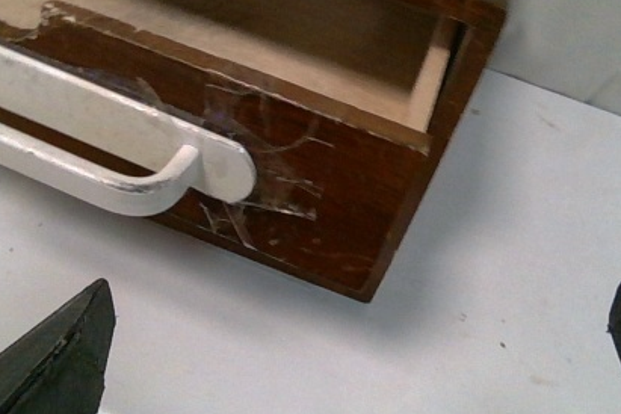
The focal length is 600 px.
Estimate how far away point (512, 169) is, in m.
0.513
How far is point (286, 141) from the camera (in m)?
0.201
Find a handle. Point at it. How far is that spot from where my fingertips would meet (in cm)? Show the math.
Where the fingertips would meet: pixel (348, 295), depth ≈ 10.0 cm
Handle: pixel (191, 156), depth ≈ 20.8 cm
Ahead = object depth - fingertip depth = 20.8 - 10.0 = 10.8 cm
Right of the fingertips ≈ -4.6 cm
Down from the fingertips ≈ -2.4 cm
Distance = √(ahead² + right² + down²) = √(10.8² + (-4.6)² + (-2.4)²) = 12.0 cm
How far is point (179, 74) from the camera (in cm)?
19.9
